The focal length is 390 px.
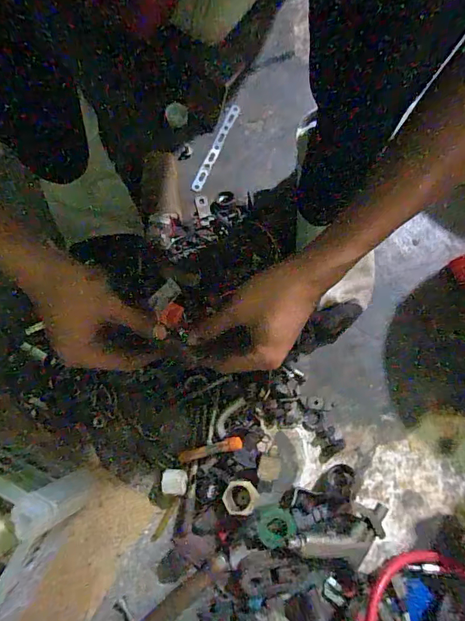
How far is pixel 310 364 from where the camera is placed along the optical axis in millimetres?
482

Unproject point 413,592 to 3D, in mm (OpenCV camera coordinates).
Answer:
(197, 306, 404)

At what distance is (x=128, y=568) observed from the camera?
42.7cm

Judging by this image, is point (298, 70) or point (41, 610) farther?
point (298, 70)

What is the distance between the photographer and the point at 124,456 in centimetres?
45.6

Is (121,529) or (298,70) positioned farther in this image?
(298,70)

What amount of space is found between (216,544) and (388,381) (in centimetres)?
28.5

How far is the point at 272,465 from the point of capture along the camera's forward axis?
1.440ft

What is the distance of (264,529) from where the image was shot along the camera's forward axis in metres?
0.422

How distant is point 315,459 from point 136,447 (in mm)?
214

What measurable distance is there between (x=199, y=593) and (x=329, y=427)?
237 millimetres

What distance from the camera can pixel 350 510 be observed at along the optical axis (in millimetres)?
428

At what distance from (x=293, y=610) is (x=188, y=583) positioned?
0.120 meters

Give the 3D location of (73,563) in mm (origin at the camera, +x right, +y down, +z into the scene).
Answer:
(-178, 285, 425)

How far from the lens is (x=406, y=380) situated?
1.622 feet

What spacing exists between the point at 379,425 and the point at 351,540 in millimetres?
136

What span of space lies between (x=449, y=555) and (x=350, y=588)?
0.118 m

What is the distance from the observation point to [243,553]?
0.414 meters

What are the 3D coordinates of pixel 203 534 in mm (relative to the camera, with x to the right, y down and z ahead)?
(-33, 253, 427)

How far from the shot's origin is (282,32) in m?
0.596
